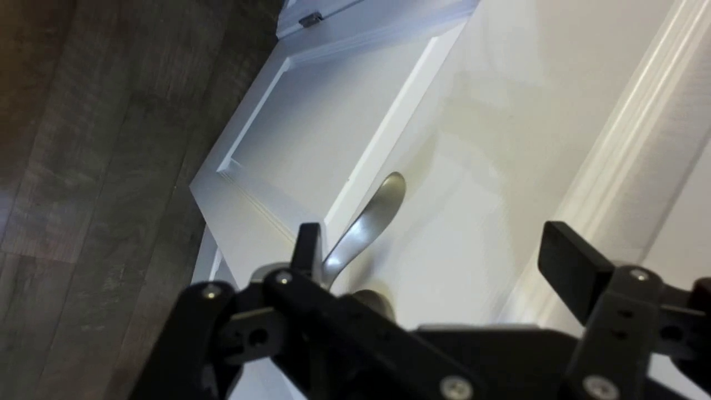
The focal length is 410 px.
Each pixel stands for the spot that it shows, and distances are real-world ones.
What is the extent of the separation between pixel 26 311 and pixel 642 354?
126.3 cm

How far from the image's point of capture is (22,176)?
3.045 ft

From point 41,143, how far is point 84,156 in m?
0.084

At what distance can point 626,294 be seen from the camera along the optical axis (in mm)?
109

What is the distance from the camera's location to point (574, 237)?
0.468ft

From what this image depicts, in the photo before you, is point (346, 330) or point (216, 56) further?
point (216, 56)

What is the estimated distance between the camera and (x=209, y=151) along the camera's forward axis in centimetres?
109.7

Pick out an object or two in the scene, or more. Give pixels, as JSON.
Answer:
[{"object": "lever", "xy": [369, 219]}]

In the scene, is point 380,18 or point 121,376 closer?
point 380,18

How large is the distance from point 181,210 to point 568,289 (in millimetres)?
1098

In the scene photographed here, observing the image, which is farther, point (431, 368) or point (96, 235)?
point (96, 235)

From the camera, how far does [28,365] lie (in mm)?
1004

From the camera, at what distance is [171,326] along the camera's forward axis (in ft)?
0.308

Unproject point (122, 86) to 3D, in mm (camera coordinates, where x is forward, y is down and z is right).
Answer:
(978, -273, -565)

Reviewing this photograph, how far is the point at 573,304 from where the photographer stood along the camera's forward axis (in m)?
0.138

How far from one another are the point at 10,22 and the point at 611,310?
1.178 metres

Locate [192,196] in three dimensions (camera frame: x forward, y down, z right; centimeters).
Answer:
(110.2, -1.1, -44.8)

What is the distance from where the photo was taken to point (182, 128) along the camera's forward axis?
105.5cm
